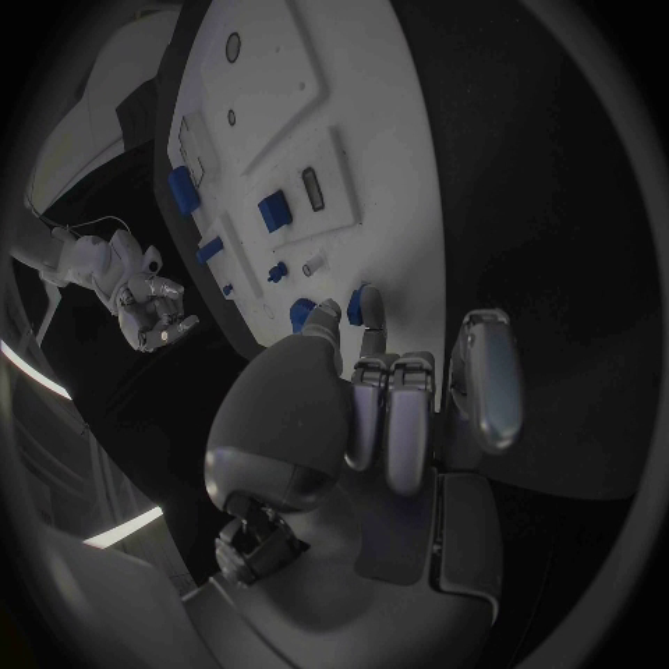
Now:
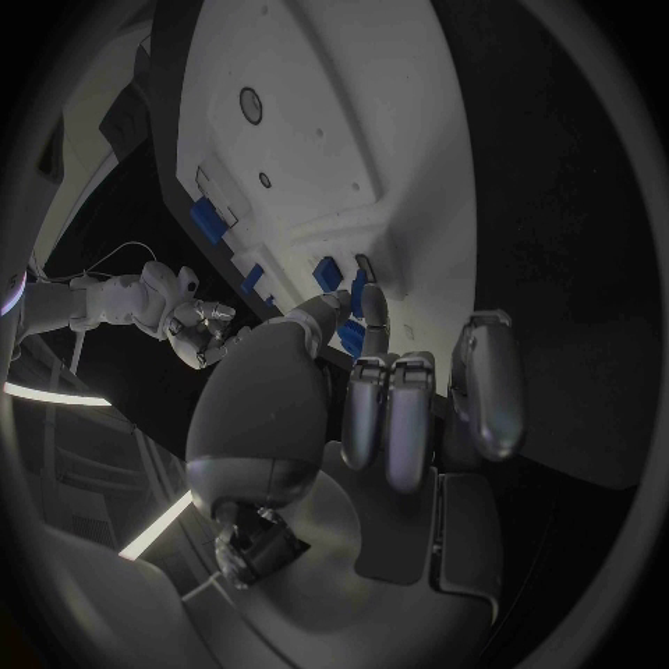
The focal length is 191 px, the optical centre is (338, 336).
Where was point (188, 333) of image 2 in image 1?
[137, 309]
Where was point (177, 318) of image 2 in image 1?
[130, 289]
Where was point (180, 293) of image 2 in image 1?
[141, 268]
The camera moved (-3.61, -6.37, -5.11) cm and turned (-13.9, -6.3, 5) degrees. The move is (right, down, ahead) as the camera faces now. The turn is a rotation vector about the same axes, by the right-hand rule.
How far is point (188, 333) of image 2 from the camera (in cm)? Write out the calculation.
In image 1: (137, 309)
Lens distortion: too large to triangulate
Estimated depth ≈ 30.7 cm
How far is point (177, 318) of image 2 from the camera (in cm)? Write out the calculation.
In image 1: (130, 289)
Lens distortion: too large to triangulate
Estimated depth ≈ 28.9 cm
